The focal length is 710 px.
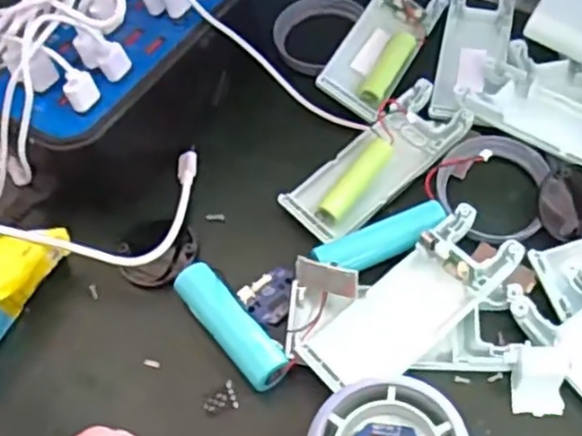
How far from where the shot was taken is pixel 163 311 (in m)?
0.35

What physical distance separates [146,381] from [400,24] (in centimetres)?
24.2

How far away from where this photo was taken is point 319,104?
1.264 ft

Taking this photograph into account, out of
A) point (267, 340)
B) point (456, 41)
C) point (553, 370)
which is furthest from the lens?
point (456, 41)

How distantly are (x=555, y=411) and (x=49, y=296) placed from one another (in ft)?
0.79

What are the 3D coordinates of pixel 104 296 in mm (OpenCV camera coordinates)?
(-89, 38, 355)

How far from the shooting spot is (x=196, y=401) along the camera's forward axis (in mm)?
321

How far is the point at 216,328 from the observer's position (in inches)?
12.69

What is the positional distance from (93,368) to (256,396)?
77 millimetres

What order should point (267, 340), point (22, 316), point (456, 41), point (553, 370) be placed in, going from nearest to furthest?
point (553, 370), point (267, 340), point (22, 316), point (456, 41)

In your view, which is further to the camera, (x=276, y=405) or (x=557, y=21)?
(x=557, y=21)

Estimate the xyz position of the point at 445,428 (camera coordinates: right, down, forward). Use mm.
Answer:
(55, 75, 248)

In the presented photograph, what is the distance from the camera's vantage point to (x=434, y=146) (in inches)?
14.32

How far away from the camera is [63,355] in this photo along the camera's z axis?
1.122ft

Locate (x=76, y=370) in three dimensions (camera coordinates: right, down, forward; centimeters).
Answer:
(-9.7, 6.9, 33.8)

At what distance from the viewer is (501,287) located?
0.32 m

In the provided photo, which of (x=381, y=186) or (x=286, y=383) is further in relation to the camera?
(x=381, y=186)

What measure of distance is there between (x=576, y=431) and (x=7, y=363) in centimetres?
25.7

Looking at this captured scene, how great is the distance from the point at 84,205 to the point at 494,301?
0.21m

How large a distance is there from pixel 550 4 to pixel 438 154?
0.12m

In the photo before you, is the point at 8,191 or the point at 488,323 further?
the point at 8,191

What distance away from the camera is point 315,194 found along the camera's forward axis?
1.176 ft

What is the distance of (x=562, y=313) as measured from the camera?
306 millimetres
